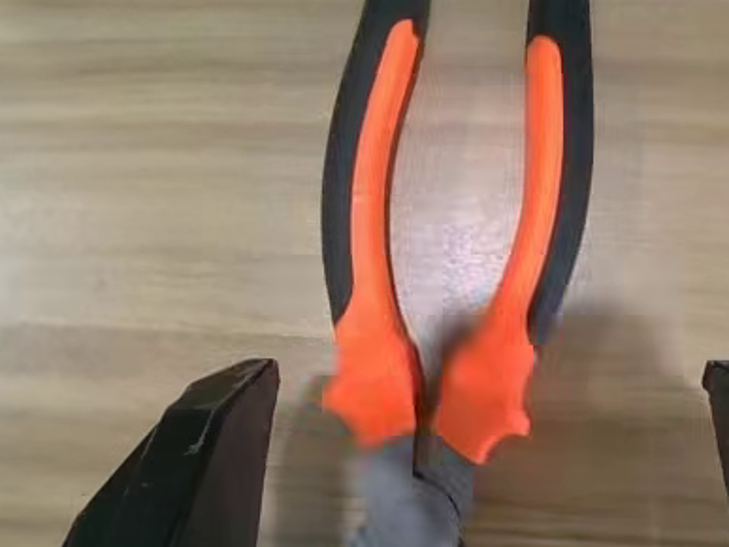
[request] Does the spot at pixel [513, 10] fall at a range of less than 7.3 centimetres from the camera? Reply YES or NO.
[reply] NO.
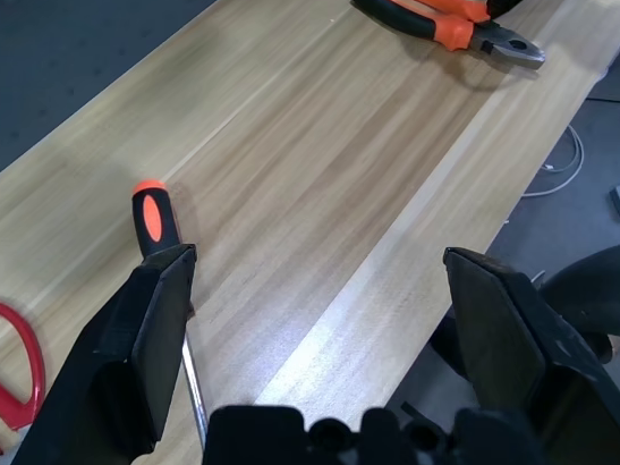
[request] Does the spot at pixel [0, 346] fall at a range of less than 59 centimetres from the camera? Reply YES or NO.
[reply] YES.
